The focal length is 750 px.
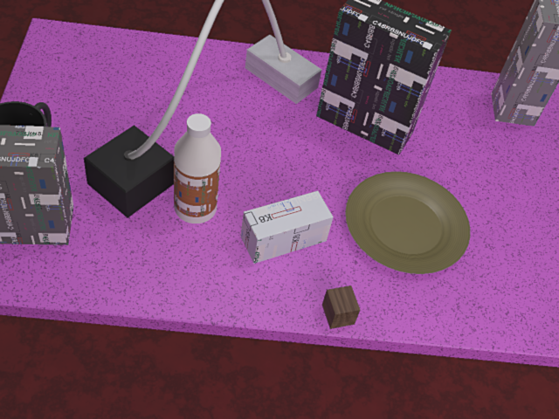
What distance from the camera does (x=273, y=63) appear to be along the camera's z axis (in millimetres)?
1215

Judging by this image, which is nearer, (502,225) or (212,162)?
(212,162)

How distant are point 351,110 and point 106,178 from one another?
395 mm

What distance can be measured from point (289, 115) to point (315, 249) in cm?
26.2

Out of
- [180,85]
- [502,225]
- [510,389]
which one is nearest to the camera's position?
[180,85]

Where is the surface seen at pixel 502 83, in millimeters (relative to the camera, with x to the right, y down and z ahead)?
(372, -210, 1242)

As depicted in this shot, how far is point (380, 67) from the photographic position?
1.081 metres

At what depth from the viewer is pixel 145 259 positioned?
3.323 ft

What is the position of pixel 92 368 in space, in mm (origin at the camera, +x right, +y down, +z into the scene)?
(-446, 380, 1776)

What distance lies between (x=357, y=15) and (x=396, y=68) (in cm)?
9.4

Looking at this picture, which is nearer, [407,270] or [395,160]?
[407,270]

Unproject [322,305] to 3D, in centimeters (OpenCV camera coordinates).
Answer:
(5.8, 12.9, 99.7)

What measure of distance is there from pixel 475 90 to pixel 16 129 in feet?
2.546

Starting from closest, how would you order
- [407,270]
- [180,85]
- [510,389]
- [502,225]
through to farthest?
[180,85], [407,270], [502,225], [510,389]

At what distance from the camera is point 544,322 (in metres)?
1.025

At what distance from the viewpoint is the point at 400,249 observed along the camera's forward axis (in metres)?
1.067

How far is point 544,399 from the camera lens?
186.3 cm

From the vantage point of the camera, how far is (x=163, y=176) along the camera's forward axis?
1.057m

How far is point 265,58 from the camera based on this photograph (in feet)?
4.000

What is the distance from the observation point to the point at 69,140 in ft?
3.689

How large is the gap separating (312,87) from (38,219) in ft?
1.652

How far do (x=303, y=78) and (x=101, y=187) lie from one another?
0.372 m
